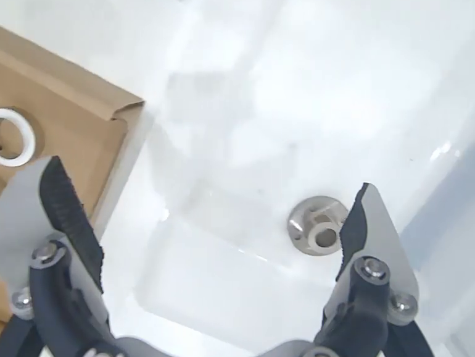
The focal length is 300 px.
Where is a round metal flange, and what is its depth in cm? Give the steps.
Position in the image: (314, 223)
Edges: (309, 255), (322, 195)
Span in the image = sqrt((322 - 309)**2 + (255 - 195)**2) = 61 px
True span ~ 5.2 cm
Distance = focal length * true span / span in the image = 300 * 5.2 / 61 = 25.6 cm
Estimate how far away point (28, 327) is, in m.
0.079
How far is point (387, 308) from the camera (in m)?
0.075
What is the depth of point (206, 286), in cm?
29.2
